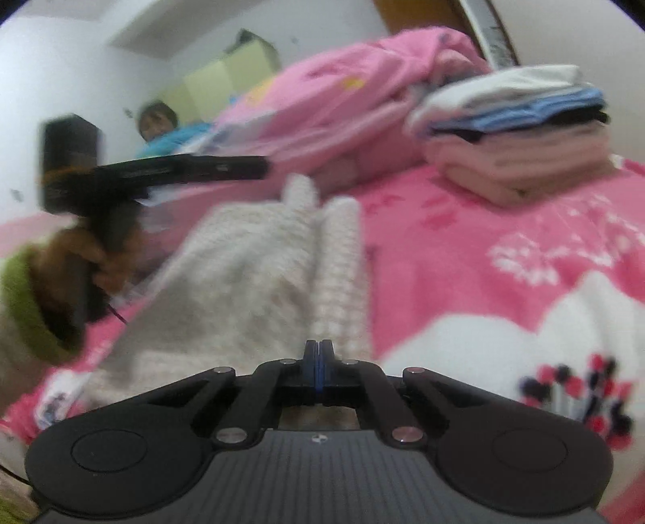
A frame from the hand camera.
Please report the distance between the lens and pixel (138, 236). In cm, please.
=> 20.4 centimeters
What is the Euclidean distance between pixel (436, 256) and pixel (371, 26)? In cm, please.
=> 238.0 centimeters
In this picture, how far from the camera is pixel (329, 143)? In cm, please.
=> 59.7 centimeters
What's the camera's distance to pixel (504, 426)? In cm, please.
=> 5.2 centimeters
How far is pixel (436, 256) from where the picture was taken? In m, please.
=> 0.259 meters
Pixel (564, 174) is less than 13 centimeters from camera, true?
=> No
